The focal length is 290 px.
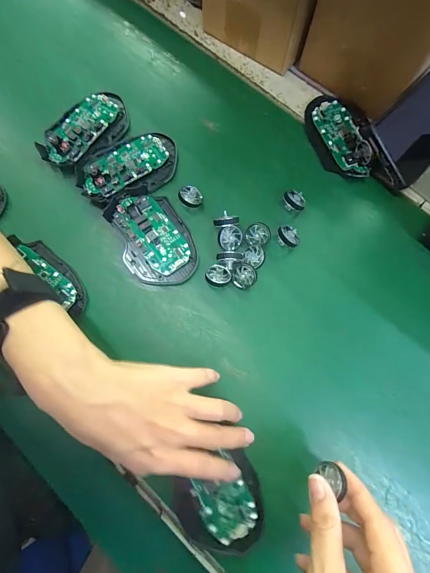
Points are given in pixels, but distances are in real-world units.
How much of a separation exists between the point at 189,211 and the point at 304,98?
21.3 centimetres

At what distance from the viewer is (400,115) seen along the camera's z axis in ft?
1.418

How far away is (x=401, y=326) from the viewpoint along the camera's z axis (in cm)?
30.5

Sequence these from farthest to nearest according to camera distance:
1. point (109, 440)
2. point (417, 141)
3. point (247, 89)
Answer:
point (417, 141) → point (247, 89) → point (109, 440)

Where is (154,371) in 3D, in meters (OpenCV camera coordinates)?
(-0.047, 0.067, 0.230)

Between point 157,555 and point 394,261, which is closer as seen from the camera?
point 157,555

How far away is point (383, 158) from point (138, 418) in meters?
0.343

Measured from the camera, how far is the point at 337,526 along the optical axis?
0.621 ft

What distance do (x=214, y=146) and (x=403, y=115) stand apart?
29.7 centimetres

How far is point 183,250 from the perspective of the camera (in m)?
0.312

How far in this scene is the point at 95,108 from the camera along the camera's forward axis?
36.6 centimetres

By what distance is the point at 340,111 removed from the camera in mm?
355

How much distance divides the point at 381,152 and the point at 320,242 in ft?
0.364

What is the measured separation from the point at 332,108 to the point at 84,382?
0.397m

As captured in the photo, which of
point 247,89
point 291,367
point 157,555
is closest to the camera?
point 157,555

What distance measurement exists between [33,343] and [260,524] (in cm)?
23.3

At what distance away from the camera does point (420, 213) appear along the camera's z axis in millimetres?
333

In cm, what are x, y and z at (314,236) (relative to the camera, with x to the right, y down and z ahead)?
(11.0, -5.5, 32.4)

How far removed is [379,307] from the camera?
1.014 ft

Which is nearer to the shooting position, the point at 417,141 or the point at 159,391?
the point at 159,391

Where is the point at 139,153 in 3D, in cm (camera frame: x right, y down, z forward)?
(-8.9, -15.7, 34.7)

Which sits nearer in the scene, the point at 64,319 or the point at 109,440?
the point at 109,440

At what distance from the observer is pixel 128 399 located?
20.8 centimetres
